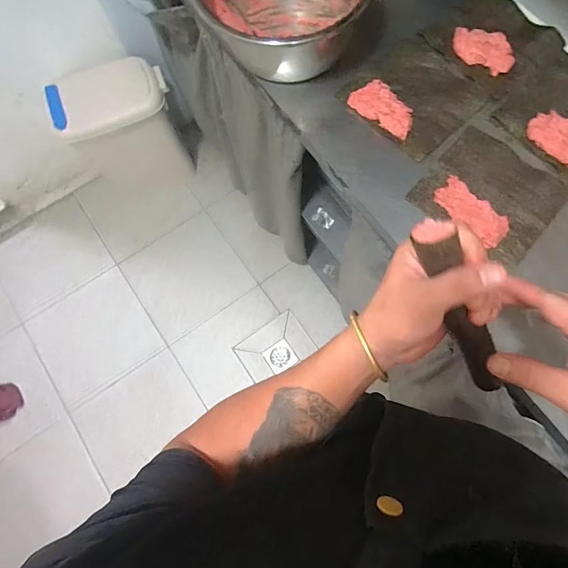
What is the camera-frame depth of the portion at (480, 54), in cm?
67.2
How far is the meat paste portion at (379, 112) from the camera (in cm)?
64.5
